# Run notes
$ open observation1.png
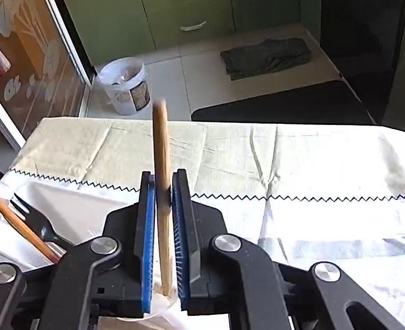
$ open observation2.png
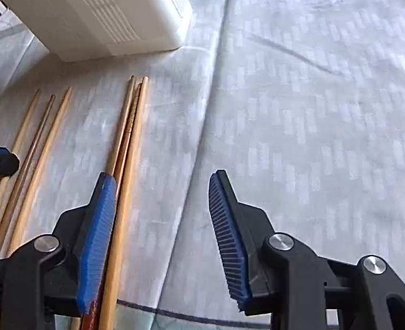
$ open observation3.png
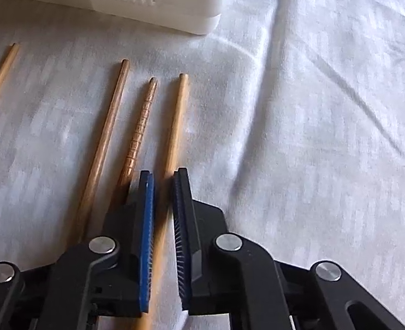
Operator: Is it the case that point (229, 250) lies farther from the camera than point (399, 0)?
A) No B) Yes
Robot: A
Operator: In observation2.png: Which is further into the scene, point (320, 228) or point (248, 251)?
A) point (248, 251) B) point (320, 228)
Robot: B
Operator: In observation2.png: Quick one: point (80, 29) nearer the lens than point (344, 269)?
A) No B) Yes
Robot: A
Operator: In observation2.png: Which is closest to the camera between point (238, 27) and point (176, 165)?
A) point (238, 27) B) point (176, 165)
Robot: B
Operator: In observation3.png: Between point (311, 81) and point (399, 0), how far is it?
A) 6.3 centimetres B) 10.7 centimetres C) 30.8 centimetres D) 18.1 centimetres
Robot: B
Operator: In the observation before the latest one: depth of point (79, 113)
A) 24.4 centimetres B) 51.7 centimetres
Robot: A
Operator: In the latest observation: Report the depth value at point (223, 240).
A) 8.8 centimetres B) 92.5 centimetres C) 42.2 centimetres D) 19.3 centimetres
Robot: A
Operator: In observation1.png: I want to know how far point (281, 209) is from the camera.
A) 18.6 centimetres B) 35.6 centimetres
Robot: B
